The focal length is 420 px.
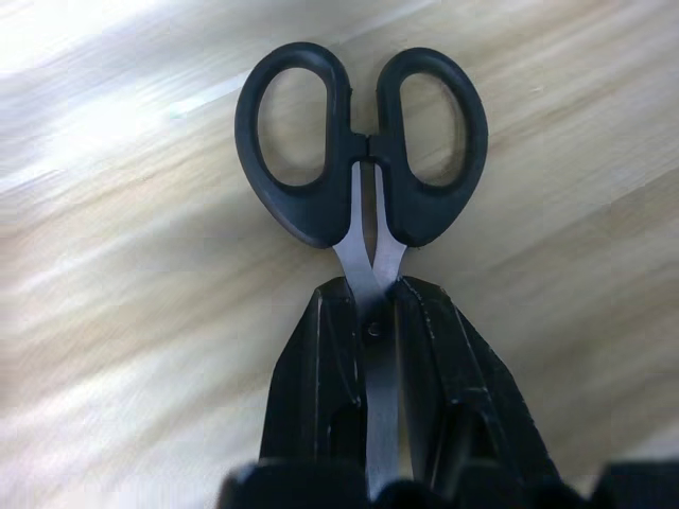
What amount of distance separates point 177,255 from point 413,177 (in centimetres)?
6.5

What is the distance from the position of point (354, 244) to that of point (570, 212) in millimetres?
64

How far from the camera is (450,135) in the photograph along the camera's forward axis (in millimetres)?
118

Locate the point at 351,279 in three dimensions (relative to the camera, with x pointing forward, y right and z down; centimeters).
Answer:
(9.7, 0.3, 0.5)

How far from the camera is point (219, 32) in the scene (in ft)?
0.405

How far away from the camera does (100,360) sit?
0.109m

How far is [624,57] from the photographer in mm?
123

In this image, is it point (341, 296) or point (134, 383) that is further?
point (134, 383)

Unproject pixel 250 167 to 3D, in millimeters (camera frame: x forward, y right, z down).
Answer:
(104, -22, -22)

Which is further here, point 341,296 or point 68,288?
point 68,288

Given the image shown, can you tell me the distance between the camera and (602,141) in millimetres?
119

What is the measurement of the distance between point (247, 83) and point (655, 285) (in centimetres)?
12.3

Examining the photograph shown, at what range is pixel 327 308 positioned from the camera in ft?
0.271

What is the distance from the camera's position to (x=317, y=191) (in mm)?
98

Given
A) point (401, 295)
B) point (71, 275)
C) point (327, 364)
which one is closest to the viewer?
point (327, 364)

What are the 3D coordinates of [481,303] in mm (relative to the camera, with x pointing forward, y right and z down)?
(112, 38, 12)

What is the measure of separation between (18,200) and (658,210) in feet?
0.589

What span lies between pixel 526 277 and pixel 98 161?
0.404 feet

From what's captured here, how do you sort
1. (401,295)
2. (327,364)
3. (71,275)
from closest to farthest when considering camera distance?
(327,364)
(401,295)
(71,275)

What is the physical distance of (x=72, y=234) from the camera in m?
0.114

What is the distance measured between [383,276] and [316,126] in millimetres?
49

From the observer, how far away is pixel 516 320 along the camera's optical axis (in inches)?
4.36
